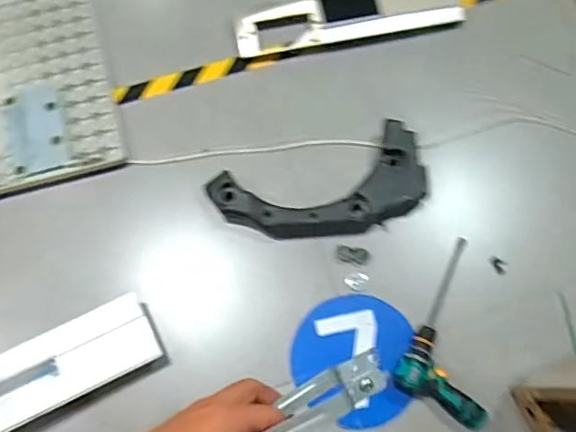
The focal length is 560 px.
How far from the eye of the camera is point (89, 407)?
3.968 feet

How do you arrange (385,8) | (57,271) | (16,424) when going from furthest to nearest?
(385,8)
(57,271)
(16,424)

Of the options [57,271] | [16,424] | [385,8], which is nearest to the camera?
[16,424]

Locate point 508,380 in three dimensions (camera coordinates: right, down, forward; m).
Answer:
(0.484, 0.362, 1.217)

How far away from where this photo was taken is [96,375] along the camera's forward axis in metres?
1.186

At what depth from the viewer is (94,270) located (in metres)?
1.297

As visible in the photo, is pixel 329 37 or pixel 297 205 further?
pixel 329 37

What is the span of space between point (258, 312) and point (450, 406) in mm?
457

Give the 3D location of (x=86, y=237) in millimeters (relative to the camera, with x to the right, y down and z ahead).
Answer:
(-469, 50, 1304)

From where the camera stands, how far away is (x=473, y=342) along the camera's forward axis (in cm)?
125.3

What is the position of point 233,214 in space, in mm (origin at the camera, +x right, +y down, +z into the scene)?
(-126, -3, 1301)

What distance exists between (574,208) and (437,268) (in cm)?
44.5

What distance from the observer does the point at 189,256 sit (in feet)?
4.252

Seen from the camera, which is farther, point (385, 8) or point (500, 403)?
point (385, 8)

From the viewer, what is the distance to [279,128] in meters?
1.476

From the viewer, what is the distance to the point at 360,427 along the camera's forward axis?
3.949ft

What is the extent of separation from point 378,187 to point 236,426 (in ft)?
3.246

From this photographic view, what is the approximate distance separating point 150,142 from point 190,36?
0.313 metres

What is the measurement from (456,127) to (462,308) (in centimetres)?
49.7

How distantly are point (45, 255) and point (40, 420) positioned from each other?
14.31 inches

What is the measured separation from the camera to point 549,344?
1.243 m

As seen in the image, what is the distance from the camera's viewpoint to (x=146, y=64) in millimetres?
1431

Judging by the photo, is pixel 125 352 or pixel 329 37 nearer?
pixel 125 352
